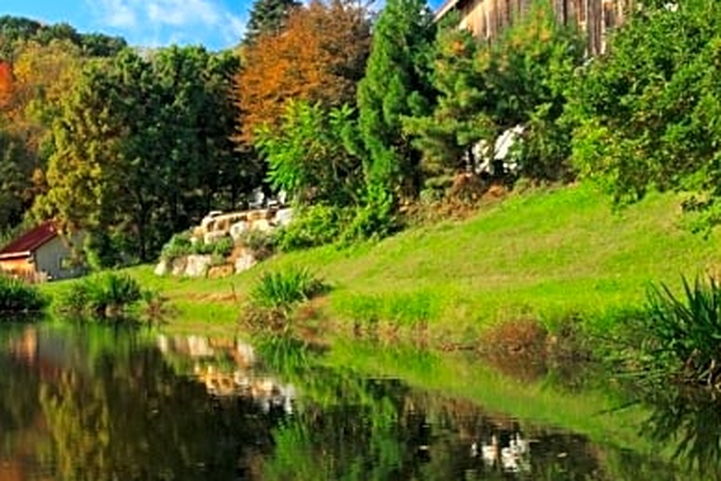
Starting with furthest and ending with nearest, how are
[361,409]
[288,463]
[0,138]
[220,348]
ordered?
1. [0,138]
2. [220,348]
3. [361,409]
4. [288,463]

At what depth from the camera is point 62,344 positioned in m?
28.4

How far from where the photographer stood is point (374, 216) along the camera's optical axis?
33790 millimetres

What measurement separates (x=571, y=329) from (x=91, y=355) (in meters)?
11.9

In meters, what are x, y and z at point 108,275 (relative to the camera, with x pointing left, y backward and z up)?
(9.76, -40.31, -1.35)

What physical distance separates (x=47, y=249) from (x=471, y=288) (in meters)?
36.9

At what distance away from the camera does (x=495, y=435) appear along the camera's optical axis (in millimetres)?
11960

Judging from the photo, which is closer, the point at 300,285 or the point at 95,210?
the point at 300,285

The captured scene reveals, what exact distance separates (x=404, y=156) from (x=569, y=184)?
7.38 m

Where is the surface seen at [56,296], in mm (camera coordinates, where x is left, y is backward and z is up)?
(12632, -42917, -2297)

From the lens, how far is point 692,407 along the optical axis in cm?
1317

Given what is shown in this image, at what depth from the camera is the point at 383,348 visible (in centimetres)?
2275

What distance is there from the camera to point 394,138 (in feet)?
115

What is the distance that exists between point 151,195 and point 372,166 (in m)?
16.4

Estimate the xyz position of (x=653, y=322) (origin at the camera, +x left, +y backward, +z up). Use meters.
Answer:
(-3.79, -14.80, -1.10)

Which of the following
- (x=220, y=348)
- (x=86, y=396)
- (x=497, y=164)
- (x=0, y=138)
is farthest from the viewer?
(x=0, y=138)

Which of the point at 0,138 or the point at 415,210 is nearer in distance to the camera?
the point at 415,210

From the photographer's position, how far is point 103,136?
47659 mm

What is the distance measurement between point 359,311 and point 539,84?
31.8 ft

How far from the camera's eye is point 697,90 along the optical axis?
14.1 m

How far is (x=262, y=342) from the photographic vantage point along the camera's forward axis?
26.4 meters

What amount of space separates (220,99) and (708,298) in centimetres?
3965

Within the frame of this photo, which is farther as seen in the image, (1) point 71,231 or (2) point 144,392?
(1) point 71,231
